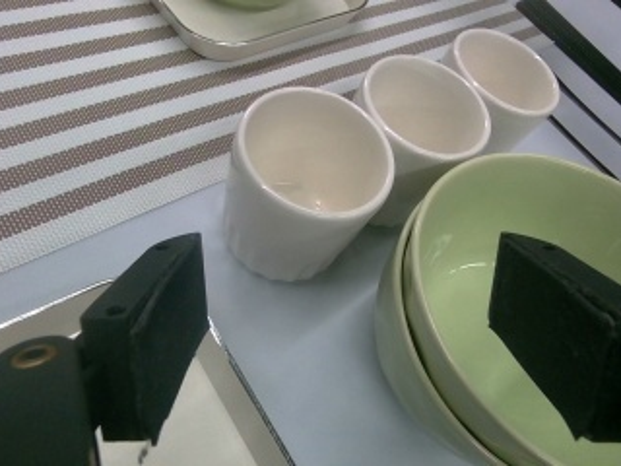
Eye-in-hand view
[request] What distance is point (37, 86) from the camera at?
[reply] 21.6cm
[request] Under 40cm from the camera, point (453, 68)? True or false?
[reply] True
[request] How far are point (361, 32) and point (301, 123) from each other?
[reply] 17.0cm
[request] Which is closest to the camera between point (10, 61) and point (361, 32)?
[reply] Point (10, 61)
